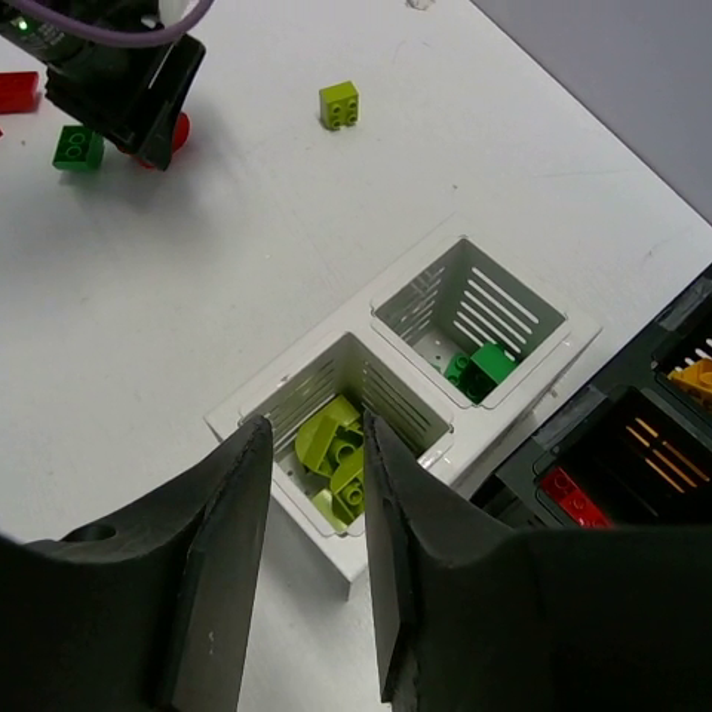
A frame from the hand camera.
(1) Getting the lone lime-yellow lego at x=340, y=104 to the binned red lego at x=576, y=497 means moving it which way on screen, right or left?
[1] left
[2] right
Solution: [2]
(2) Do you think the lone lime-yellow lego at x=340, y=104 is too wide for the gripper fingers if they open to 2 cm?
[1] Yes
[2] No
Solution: [1]
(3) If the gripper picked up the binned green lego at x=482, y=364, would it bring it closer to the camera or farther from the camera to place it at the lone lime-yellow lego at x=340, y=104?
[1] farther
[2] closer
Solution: [1]
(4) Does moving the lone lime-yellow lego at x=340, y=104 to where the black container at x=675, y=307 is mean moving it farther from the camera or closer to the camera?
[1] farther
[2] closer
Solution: [2]
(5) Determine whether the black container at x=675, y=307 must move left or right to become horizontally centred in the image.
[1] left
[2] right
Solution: [1]
